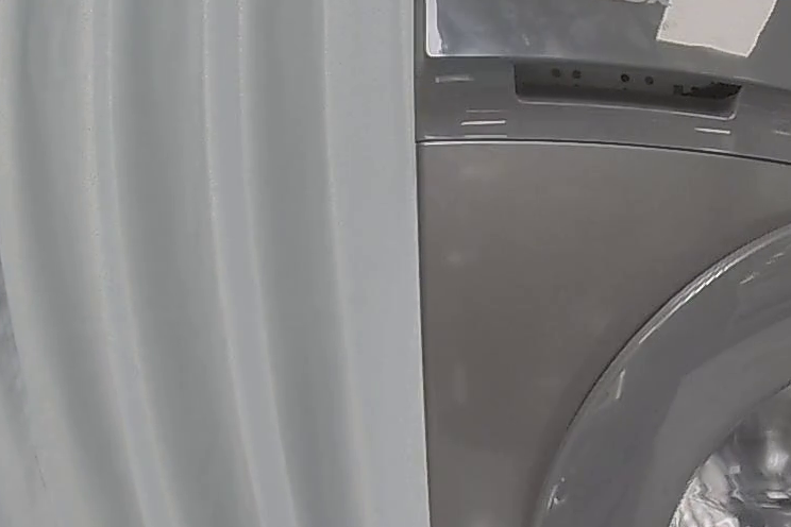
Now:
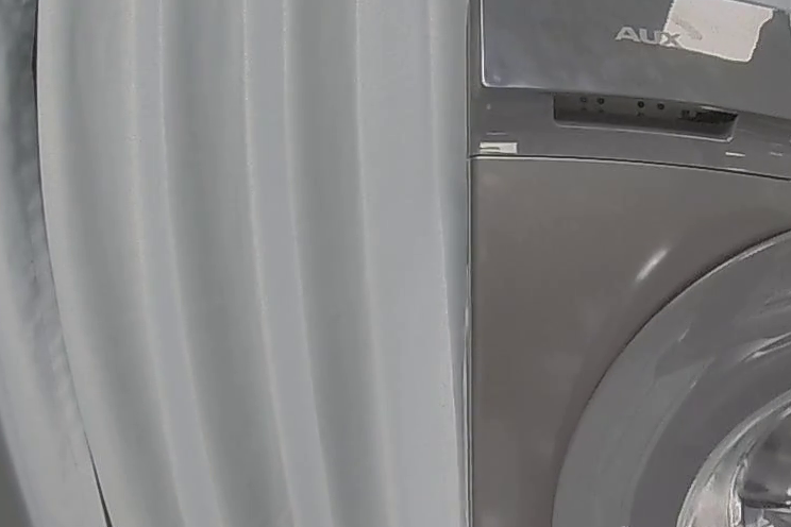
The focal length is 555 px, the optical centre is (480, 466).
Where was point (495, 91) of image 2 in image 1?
[444, 62]
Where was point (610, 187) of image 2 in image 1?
[587, 176]
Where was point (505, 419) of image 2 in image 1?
[466, 455]
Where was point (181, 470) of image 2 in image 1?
[148, 489]
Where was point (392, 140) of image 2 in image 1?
[362, 136]
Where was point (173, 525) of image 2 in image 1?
out of view
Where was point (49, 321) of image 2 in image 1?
[9, 335]
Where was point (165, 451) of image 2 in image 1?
[132, 469]
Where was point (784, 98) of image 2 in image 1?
out of view
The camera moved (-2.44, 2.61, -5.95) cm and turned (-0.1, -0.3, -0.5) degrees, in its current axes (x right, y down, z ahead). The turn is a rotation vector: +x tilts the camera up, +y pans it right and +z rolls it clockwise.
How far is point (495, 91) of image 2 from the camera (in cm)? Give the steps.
Same point in image 1: (444, 62)
Lens distortion: too large to triangulate
Estimated depth ≈ 29.5 cm
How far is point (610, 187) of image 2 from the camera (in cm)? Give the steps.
Same point in image 1: (587, 176)
Lens distortion: too large to triangulate
Estimated depth ≈ 32.6 cm
